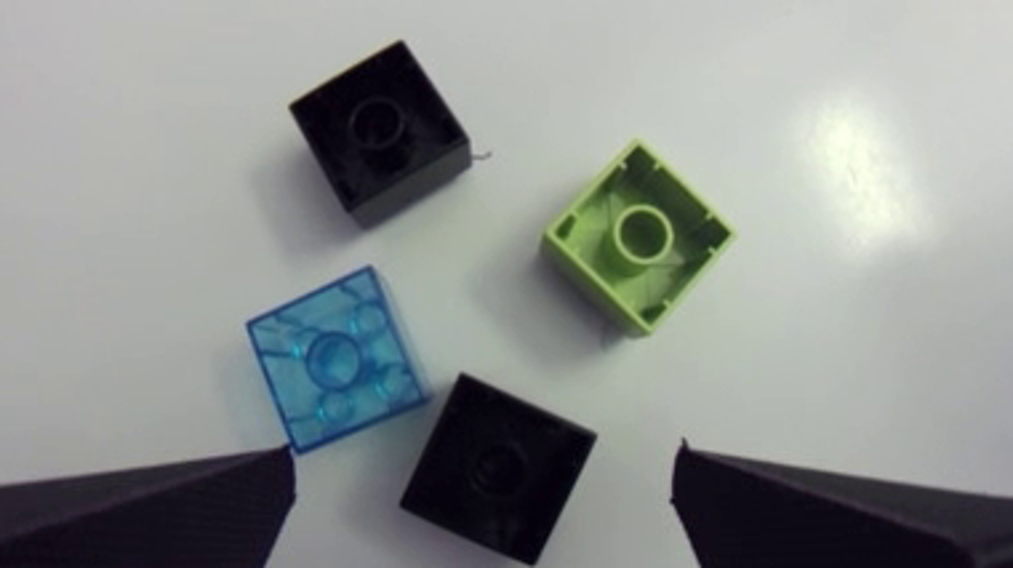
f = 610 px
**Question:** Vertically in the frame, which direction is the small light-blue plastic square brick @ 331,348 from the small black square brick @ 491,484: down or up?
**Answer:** Up

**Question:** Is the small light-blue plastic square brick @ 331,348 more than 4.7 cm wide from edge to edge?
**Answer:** No

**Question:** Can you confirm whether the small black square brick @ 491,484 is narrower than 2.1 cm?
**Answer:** No

